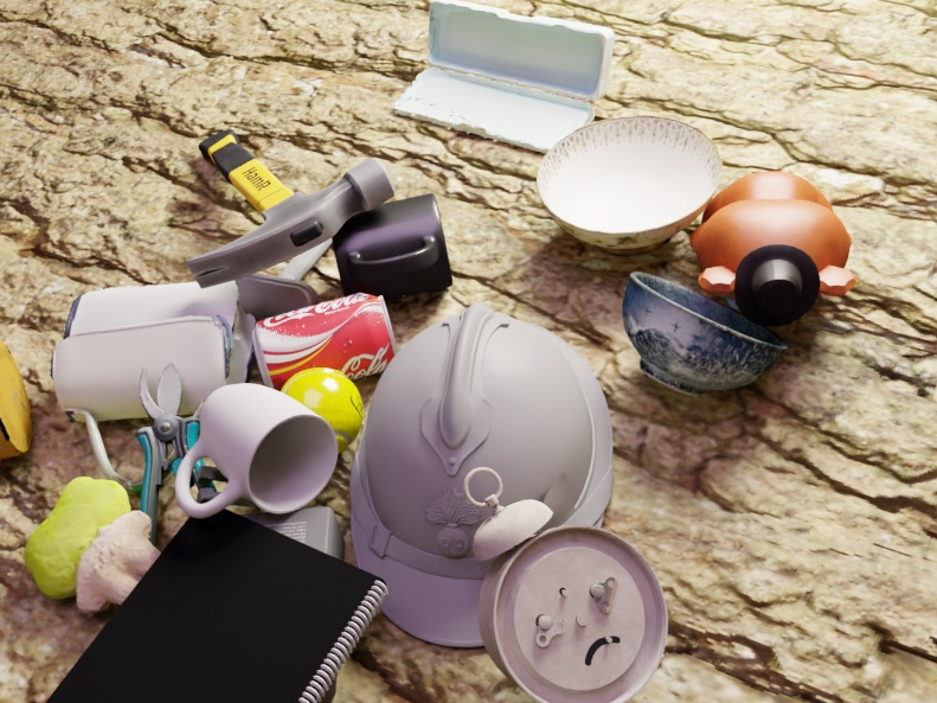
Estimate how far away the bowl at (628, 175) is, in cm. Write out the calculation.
Edges: (536, 181), (719, 181)
True size ≈ 14.9 cm
Size in the image = 719 − 536 = 183 px
Focal length ≈ 1090 px
Distance from the camera = focal length × true size ÷ size in the image = 1090 × 14.9 ÷ 183 = 88.7 cm
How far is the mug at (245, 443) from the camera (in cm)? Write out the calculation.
Edges: (180, 464), (336, 462)
True size ≈ 10.6 cm
Size in the image = √((336 − 180)² + (464 − 462)²) = 156 px
Distance from the camera = focal length × true size ÷ size in the image = 1090 × 10.6 ÷ 156 = 74.1 cm
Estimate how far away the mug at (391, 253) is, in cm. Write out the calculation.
Edges: (336, 261), (444, 240)
True size ≈ 8.9 cm
Size in the image = √((444 − 336)² + (261 − 240)²) = 110 px
Distance from the camera = focal length × true size ÷ size in the image = 1090 × 8.9 ÷ 110 = 88.2 cm
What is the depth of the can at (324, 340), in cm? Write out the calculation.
Edges: (256, 362), (392, 327)
True size ≈ 10.9 cm
Size in the image = √((392 − 256)² + (362 − 327)²) = 140 px
Distance from the camera = focal length × true size ÷ size in the image = 1090 × 10.9 ÷ 140 = 84.9 cm
